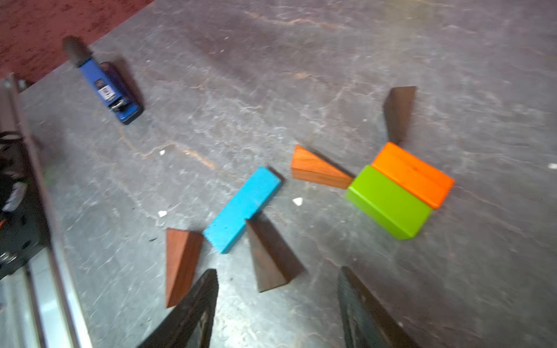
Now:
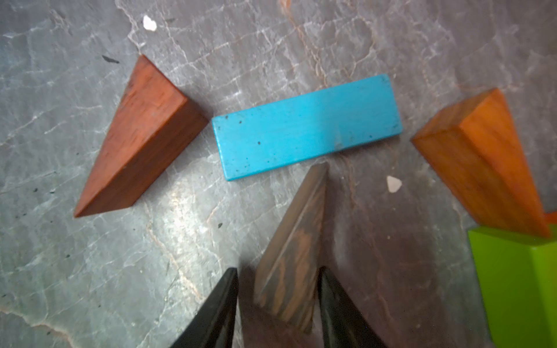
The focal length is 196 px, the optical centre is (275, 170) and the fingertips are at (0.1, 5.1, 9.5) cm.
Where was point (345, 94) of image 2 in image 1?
[250, 183]
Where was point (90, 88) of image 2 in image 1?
[148, 258]
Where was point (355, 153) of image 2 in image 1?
[272, 201]
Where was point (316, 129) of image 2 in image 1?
[246, 205]
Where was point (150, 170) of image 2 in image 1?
[188, 272]
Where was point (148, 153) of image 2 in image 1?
[184, 263]
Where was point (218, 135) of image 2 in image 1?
[208, 237]
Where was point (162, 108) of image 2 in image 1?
[181, 241]
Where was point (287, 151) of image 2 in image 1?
[239, 222]
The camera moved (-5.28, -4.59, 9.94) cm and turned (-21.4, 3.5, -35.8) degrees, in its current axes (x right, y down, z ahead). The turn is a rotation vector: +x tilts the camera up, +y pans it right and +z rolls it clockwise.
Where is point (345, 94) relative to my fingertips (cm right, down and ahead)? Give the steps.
Match in image 1: (250, 183)
Lens distortion: small
Corrected for the turn = (250, 183) rotated by (21.4, -3.5, 35.8) degrees = (257, 90)
Disparity in x = 257 − 345 = -88 px
Pixels from centre = 257 − 275 = -18 px
Depth = (focal length × move right − pixels from centre × move ahead) / disparity = (196 × (-5.28) − (-18) × 9.94) / (-88) = (-1034.88 − (-178.92)) / (-88) = -855.96 / (-88) = 9.7 cm
Right of the camera ≈ 3.5 cm
Down from the camera ≈ -3.5 cm
Offset = (right, down, depth) − fingertips = (3.5, -3.5, 9.7) − (0.1, 5.1, 9.5) = (3.4, -8.6, 0.2) cm
Between the fingers? no
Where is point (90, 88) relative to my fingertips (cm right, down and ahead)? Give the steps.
Match in image 1: (148, 258)
Lens distortion: small, but non-square pixels can throw off triangulation
Estimated depth ≈ 10.4 cm
Right of the camera ≈ -9.8 cm
Down from the camera ≈ -4.1 cm
Offset = (right, down, depth) − fingertips = (-9.8, -4.1, 10.4) − (0.1, 5.1, 9.5) = (-9.9, -9.2, 0.9) cm
Between the fingers? no
